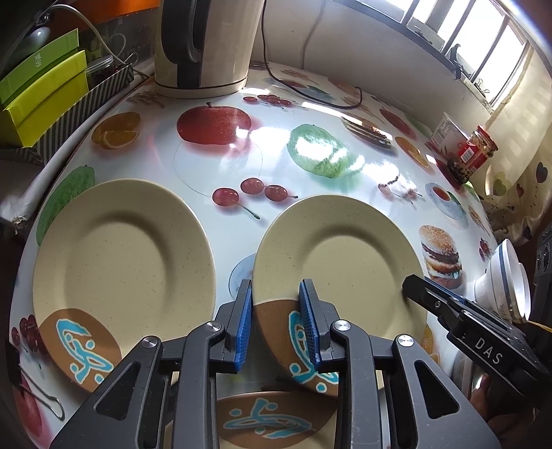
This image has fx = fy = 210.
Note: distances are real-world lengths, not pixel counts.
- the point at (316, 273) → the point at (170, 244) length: 96 millimetres
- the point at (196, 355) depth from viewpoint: 60 millimetres
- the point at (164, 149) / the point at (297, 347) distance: 194 millimetres
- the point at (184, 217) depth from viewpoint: 125 millimetres
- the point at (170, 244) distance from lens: 120 millimetres
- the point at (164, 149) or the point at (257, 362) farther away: the point at (164, 149)
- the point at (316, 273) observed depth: 137 millimetres
